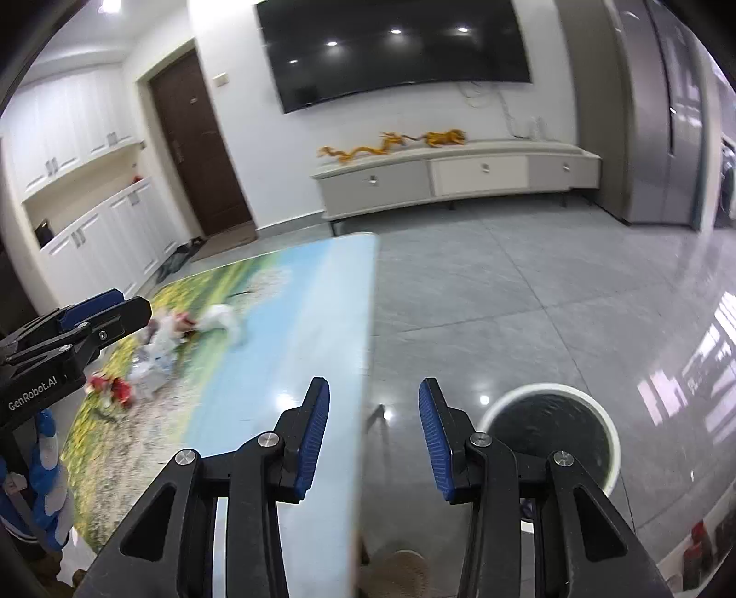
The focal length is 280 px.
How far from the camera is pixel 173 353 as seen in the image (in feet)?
1.086

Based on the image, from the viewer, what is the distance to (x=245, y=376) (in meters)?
0.289

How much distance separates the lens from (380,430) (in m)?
0.689

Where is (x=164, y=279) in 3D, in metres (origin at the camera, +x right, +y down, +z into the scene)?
(-1.868, -0.300, 2.023)

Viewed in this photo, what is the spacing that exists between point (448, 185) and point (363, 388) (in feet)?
4.883

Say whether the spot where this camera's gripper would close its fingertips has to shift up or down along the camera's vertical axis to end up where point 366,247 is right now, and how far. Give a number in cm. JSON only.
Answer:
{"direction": "up", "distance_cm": 14.2}

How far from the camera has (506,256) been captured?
115.1 centimetres

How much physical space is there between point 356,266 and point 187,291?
387 mm

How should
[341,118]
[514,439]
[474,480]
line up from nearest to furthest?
[474,480], [514,439], [341,118]

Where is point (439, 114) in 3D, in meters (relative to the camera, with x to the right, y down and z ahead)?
(0.401, -1.206, 1.383)

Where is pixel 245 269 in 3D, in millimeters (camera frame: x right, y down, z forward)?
(-246, -85, 502)

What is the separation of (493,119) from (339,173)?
1048 mm

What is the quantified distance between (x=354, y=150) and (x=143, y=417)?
1637 millimetres

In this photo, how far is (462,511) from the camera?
0.482 metres

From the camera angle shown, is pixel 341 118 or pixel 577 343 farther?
pixel 341 118

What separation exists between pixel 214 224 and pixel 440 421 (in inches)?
120.88

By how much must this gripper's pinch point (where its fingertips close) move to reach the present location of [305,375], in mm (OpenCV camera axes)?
(-69, 25, 145)

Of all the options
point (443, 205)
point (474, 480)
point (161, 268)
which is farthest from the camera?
point (161, 268)

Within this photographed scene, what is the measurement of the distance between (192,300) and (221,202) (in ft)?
7.969

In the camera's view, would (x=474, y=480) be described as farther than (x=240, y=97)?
No

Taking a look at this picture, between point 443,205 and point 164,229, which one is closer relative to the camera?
point 443,205

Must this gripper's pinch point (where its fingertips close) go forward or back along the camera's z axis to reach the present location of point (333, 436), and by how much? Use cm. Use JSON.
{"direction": "forward", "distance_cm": 8.7}

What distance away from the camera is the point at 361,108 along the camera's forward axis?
4.520 feet

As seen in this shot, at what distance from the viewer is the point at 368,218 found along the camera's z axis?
5.830 feet

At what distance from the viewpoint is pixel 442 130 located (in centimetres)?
144.8

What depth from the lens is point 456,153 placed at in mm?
1314

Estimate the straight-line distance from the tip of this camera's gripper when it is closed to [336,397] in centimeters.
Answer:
12.8
